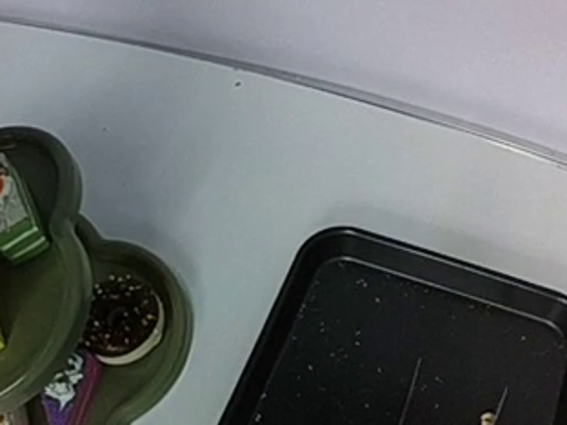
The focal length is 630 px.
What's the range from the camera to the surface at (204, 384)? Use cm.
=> About 45.1 cm.
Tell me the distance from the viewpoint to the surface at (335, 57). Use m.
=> About 0.607 m.
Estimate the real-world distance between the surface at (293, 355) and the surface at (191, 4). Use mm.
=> About 378 mm.
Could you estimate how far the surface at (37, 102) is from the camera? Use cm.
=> About 64.3 cm.
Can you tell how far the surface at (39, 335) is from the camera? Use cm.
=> About 32.4 cm.
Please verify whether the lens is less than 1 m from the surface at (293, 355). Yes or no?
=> Yes.
